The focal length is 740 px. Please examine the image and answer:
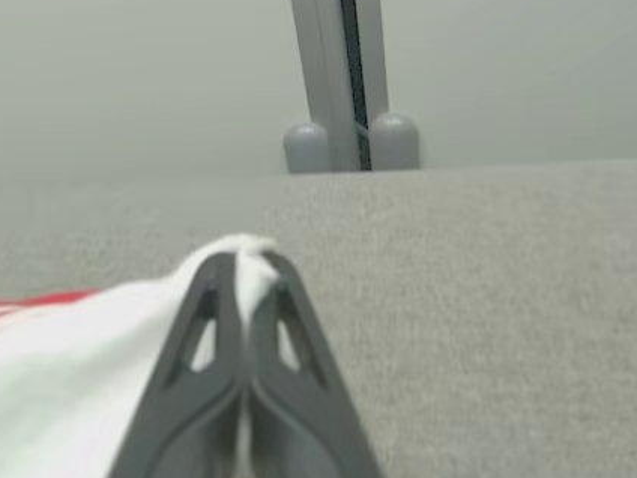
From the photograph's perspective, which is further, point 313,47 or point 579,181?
point 313,47

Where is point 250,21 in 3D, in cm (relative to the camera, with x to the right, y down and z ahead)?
(-5.2, -16.5, 55.6)

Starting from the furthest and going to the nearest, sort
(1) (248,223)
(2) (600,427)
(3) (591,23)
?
(3) (591,23) > (1) (248,223) > (2) (600,427)

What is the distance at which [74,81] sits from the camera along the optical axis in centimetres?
60.1

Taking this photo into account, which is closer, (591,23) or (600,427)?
(600,427)

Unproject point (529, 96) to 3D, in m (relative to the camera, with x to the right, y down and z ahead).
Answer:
(0.157, -0.107, 0.567)

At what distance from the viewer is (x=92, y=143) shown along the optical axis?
0.63m

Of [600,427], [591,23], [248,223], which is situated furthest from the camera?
[591,23]

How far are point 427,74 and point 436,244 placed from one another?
0.33 meters

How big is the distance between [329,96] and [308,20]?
64 millimetres

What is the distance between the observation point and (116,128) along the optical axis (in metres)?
0.62

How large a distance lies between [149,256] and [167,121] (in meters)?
0.35

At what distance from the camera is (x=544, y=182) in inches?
11.73

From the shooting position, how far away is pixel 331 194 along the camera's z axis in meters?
0.31

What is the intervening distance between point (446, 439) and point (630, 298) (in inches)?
3.07

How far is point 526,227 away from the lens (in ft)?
0.88

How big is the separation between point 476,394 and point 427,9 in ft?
1.31

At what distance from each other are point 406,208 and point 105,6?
37.5cm

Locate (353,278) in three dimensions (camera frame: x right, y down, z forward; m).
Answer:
(0.011, 0.013, 0.251)

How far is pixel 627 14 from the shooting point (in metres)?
0.52

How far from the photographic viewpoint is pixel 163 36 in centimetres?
56.9

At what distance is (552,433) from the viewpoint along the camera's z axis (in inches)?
7.35
